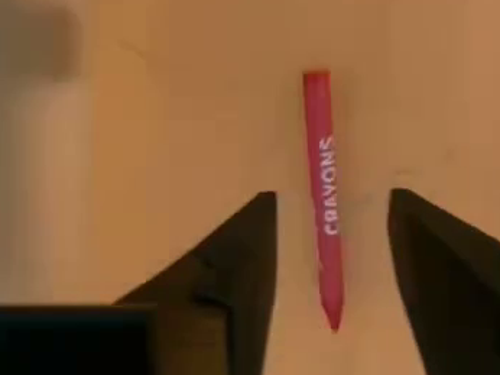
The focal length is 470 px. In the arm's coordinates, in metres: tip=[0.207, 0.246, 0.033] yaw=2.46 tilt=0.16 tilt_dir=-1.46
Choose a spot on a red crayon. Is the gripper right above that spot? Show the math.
Red crayon: at (322, 191)
Going straight down, the gripper lands at: (334, 170)
Offset right in the picture ≈ -0.004 m
Offset up in the picture ≈ -0.007 m
Picture right, in the arm's axes = (cos(yaw), sin(yaw)) = (cos(2.46), sin(2.46)) = (-0.777, 0.630)
Picture up, in the arm's axes = (-sin(yaw), cos(yaw)) = (-0.630, -0.777)
Move = offset right × picture right + offset up × picture up = -0.004 × (-0.777, 0.630) + (-0.007) × (-0.630, -0.777) = (0.008, 0.003) m
Target = tip + move = (0.207, 0.246) + (0.008, 0.003) = (0.215, 0.249) m
Distance to move = √(0.008² + 0.003²) = 0.009 m
Lined up (within 0.02 m)? 0.009 < 0.02, so yes
